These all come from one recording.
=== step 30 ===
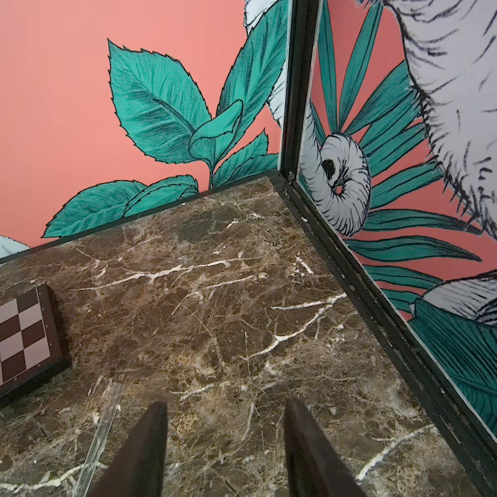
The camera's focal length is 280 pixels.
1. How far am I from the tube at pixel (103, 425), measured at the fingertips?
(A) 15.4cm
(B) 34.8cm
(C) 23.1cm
B
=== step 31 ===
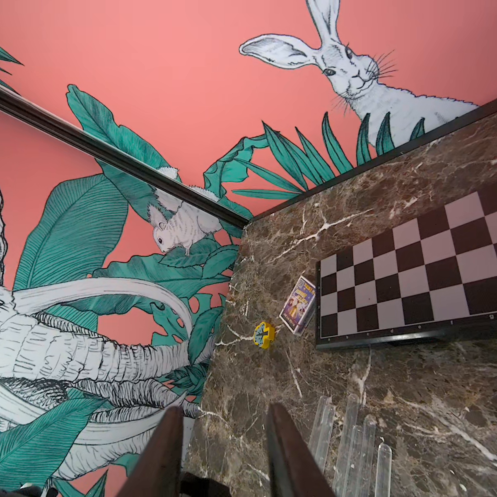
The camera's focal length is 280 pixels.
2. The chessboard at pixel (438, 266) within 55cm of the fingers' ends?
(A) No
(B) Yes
B
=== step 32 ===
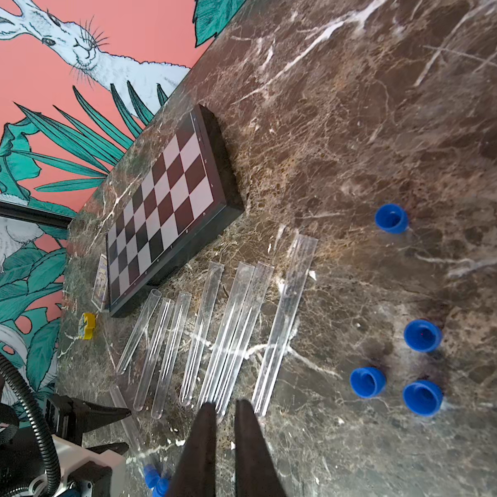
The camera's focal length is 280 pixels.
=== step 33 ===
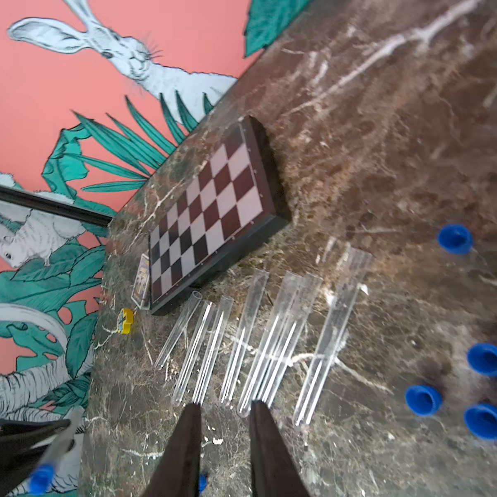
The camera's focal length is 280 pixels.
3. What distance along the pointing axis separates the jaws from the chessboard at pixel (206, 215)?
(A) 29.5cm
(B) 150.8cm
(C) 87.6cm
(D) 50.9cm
A
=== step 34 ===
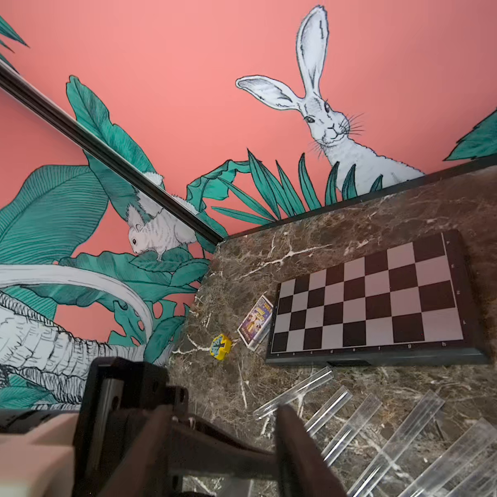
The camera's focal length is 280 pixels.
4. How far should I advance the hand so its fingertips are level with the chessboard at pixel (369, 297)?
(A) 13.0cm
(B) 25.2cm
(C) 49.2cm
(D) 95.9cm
B
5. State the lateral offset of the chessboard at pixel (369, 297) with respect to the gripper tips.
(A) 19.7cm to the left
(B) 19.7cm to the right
B
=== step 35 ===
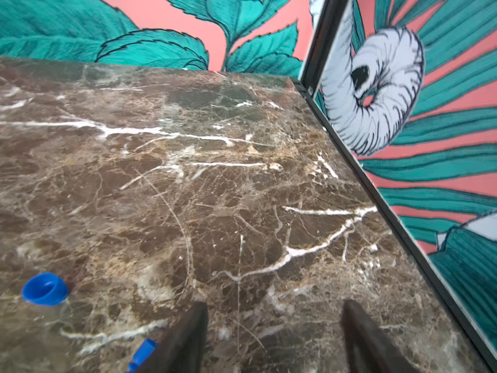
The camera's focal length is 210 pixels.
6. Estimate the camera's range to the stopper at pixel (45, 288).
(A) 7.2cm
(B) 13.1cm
B
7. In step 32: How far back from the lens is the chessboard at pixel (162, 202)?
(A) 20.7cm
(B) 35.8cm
B
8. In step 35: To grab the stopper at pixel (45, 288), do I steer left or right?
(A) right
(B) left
B
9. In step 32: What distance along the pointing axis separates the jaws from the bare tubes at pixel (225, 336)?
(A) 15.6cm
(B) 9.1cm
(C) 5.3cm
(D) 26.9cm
A
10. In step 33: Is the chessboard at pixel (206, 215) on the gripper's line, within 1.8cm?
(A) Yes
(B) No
B
